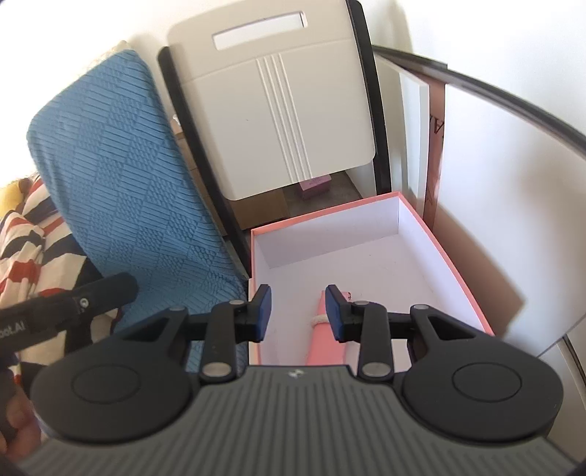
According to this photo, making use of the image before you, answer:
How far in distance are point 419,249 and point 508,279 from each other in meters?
0.18

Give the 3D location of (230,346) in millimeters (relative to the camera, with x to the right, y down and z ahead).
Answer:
(-18, 32, 66)

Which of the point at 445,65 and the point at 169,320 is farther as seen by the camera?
the point at 445,65

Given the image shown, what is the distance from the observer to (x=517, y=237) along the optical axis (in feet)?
1.04

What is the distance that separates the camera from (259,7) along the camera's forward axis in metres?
0.31

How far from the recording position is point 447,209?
1.546 ft

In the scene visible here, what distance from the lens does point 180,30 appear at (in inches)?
11.95

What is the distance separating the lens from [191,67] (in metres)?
0.34

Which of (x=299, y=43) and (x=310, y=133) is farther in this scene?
(x=310, y=133)

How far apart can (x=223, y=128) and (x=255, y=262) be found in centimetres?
23.4

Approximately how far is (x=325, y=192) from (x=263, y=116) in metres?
0.97

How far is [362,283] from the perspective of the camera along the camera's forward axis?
1.647ft

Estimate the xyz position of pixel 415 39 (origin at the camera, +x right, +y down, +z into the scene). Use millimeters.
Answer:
(221, -352, 377)

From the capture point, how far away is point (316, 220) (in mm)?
504

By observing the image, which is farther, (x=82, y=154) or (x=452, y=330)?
(x=82, y=154)

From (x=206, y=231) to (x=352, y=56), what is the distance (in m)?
0.41

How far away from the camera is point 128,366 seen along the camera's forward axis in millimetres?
50

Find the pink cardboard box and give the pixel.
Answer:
[431, 233]
